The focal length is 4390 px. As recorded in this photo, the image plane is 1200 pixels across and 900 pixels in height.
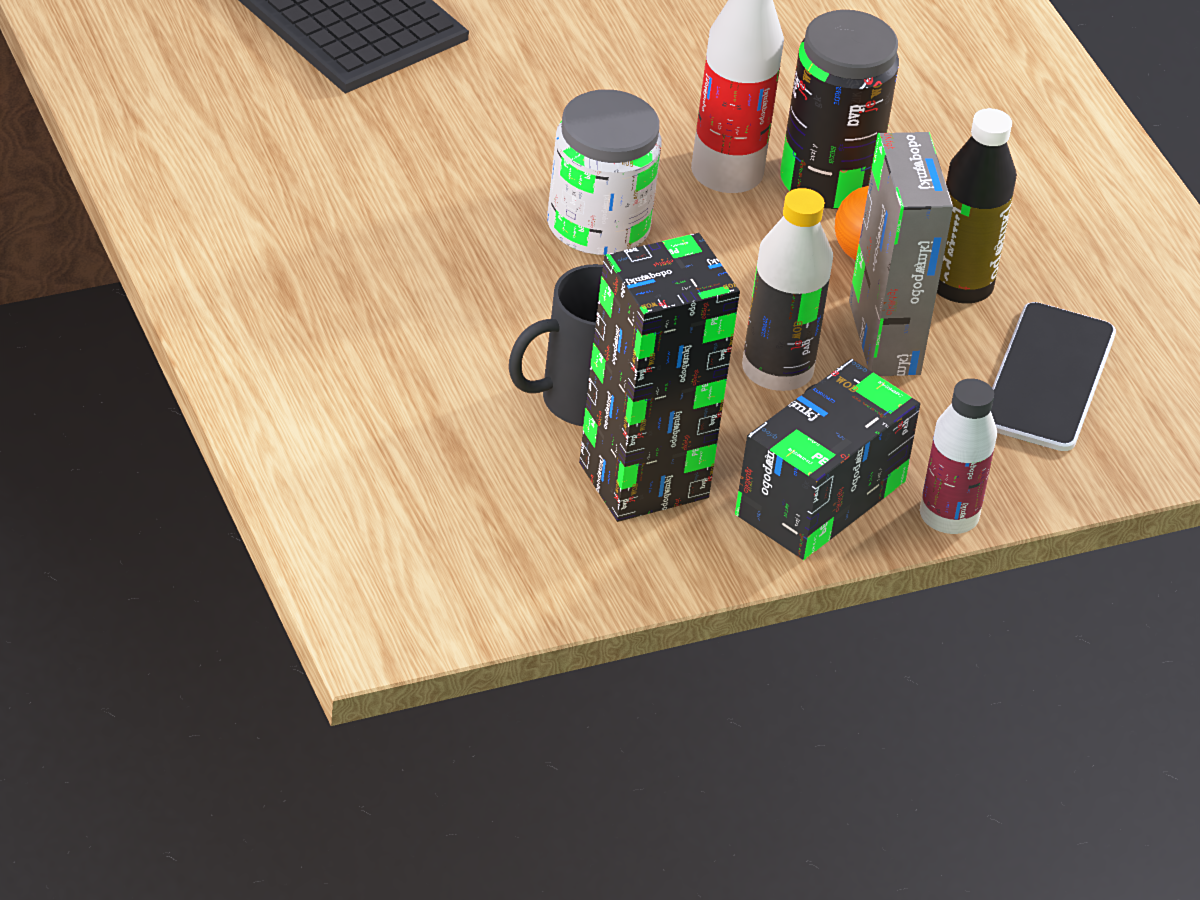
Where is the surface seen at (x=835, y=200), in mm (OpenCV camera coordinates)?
(191, -203, 3567)

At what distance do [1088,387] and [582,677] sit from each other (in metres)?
1.154

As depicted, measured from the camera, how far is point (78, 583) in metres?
4.516

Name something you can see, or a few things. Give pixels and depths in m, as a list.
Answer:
- bottle (978,209): 3.443 m
- jar (839,103): 3.499 m

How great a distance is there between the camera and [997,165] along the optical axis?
342.5 cm

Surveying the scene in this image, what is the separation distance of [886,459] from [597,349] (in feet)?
0.782

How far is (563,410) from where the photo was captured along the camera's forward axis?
11.031ft

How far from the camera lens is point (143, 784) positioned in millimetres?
4325

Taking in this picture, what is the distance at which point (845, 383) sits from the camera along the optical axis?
3304mm

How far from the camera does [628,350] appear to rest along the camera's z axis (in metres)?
3.192

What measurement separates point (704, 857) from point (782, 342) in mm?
1058

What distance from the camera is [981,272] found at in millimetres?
3491

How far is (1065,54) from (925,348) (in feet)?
1.468

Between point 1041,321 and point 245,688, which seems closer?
point 1041,321

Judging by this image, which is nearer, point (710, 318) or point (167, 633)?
point (710, 318)

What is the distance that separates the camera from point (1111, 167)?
3653mm

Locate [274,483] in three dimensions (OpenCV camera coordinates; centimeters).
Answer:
(-24.4, 2.5, 329.0)

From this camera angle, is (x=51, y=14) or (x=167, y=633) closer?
(x=51, y=14)
